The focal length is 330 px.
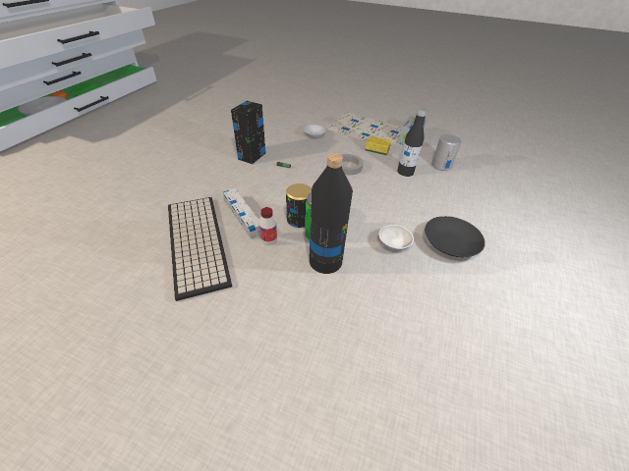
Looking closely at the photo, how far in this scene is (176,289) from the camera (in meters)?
0.76

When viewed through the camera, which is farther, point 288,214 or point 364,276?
point 288,214

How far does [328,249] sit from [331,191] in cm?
16.1

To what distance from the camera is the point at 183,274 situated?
31.29 inches

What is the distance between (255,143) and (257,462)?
93.8 cm

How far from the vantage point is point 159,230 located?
36.27 inches

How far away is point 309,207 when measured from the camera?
835 mm

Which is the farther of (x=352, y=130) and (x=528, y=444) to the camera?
(x=352, y=130)

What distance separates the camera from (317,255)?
79.1 centimetres

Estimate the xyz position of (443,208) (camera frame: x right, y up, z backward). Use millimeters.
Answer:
(412, 86, -1038)

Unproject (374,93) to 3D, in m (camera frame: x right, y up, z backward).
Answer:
(0.317, 0.745, -1.708)

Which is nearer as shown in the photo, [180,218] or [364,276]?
[364,276]

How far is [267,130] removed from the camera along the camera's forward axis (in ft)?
4.51

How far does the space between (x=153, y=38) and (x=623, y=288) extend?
2849mm

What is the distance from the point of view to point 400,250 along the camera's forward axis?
88.0cm

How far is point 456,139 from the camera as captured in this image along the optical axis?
1140mm

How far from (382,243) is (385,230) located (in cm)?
6.0
